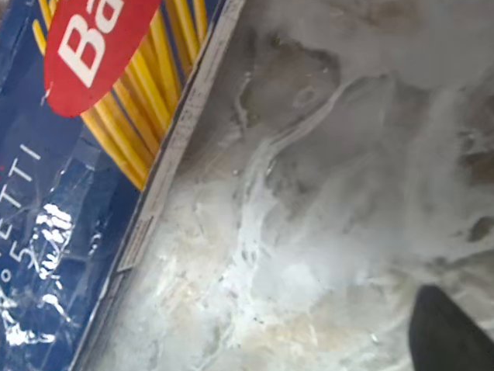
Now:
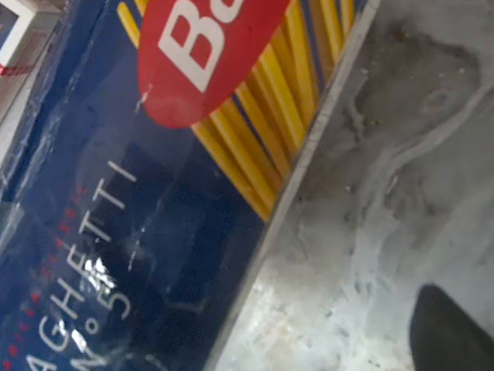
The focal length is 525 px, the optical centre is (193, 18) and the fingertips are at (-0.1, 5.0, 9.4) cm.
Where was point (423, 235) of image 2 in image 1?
[297, 210]
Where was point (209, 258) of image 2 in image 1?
[94, 218]
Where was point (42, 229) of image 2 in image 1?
out of view
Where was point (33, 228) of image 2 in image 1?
out of view
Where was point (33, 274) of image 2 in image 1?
out of view
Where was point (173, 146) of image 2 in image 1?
[68, 130]
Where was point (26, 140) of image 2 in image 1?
out of view
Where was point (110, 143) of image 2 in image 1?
[23, 130]
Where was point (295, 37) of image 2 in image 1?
[159, 43]
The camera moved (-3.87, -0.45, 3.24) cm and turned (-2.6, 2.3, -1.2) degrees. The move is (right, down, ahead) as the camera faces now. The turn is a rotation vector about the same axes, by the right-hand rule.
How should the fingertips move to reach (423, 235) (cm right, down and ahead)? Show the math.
Same point in image 1: (297, 210)
Lens distortion: small
With the camera's turn undone = (297, 210) rotated by (2.6, -2.3, 1.2) degrees = (270, 184)
Disparity in x = 270 - 423 = -153 px
Pixels from centre = 270 - 193 = 77 px
Depth = (focal length · move right - pixels from centre · move ahead) / disparity = (525 · (-3.87) - 77 · 3.24) / (-153) = (-2031.75 - 249.48) / (-153) = -2281.23 / (-153) = 14.9 cm
Right of the camera ≈ 6.5 cm
Down from the camera ≈ 5.8 cm
Offset = (right, down, depth) - fingertips = (6.5, 5.8, 14.9) - (-0.1, 5.0, 9.4) = (6.6, 0.8, 5.5) cm
Between the fingers? no
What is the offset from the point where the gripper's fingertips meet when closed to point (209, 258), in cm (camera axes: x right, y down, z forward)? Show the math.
Same point in image 1: (94, 218)
Lens distortion: small
With the camera's turn undone = (94, 218) rotated by (2.6, -2.3, 1.2) degrees = (70, 190)
Disparity in x = 70 - 209 = -139 px
Pixels from centre = 70 - 193 = -123 px
Depth = (focal length · move right - pixels from centre · move ahead) / disparity = (525 · (-3.87) - (-123) · 3.24) / (-139) = (-2031.75 - (-398.52)) / (-139) = -1633.23 / (-139) = 11.7 cm
Right of the camera ≈ 0.3 cm
Down from the camera ≈ 5.0 cm
Offset = (right, down, depth) - fingertips = (0.3, 5.0, 11.7) - (-0.1, 5.0, 9.4) = (0.4, 0.0, 2.3) cm
Between the fingers? no
